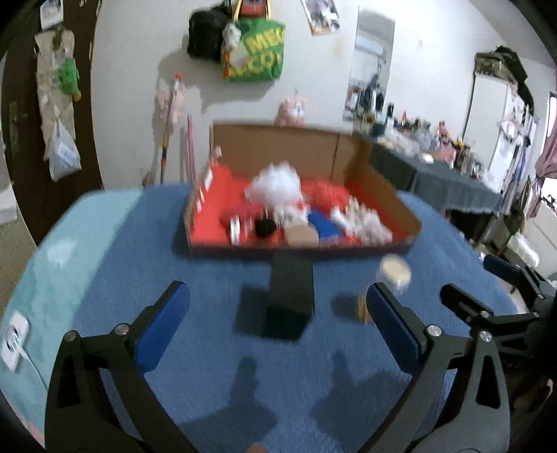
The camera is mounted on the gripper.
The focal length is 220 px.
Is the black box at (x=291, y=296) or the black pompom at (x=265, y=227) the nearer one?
That's the black box.
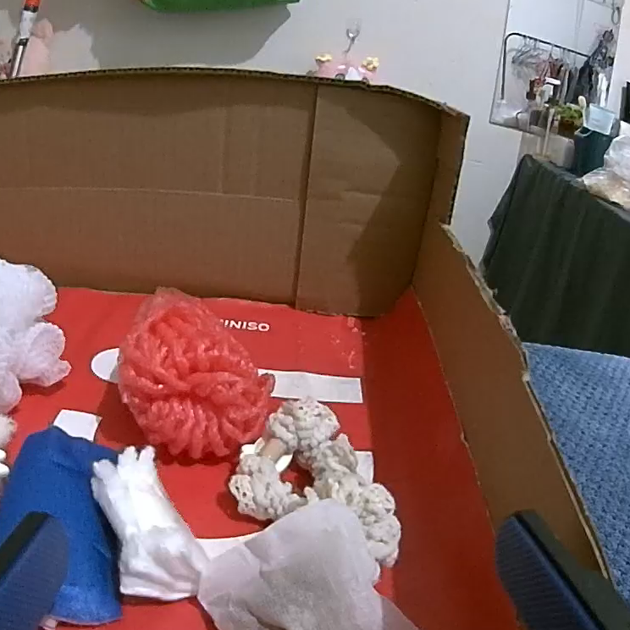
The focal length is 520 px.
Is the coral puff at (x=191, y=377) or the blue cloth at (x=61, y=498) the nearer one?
That's the blue cloth.
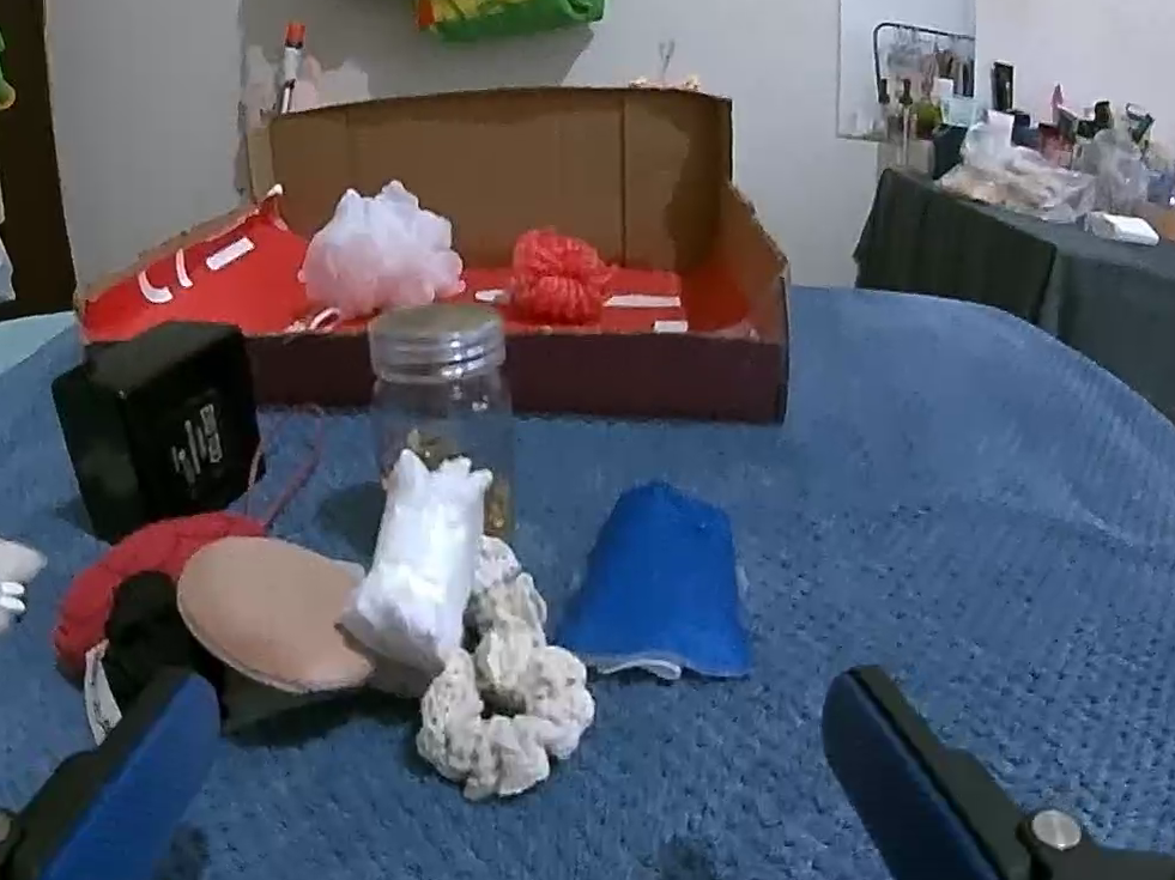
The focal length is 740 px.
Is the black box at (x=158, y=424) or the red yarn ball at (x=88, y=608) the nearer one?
That's the red yarn ball.
